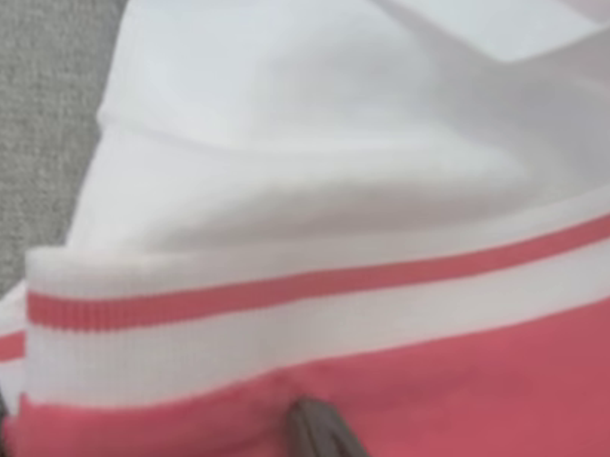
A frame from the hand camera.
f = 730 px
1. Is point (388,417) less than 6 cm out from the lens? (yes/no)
No
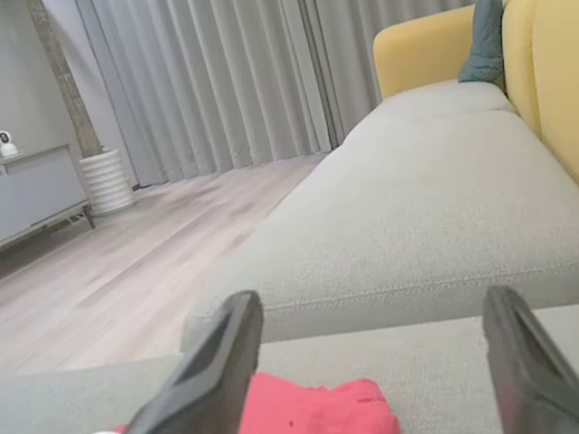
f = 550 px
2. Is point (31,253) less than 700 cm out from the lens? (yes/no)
Yes
